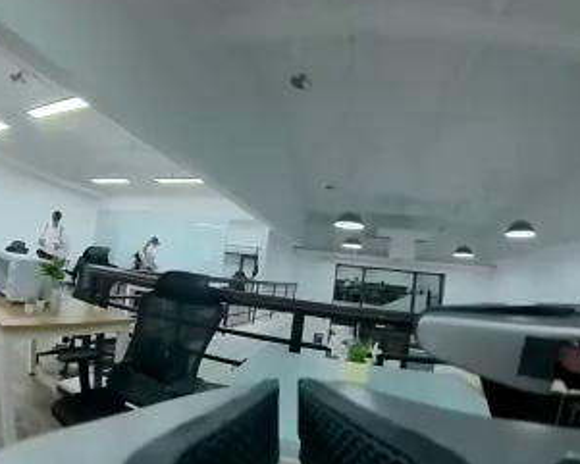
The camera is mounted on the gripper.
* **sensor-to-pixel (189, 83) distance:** 2.40 metres
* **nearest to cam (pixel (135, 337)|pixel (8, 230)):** pixel (135, 337)
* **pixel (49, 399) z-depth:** 1.45 metres
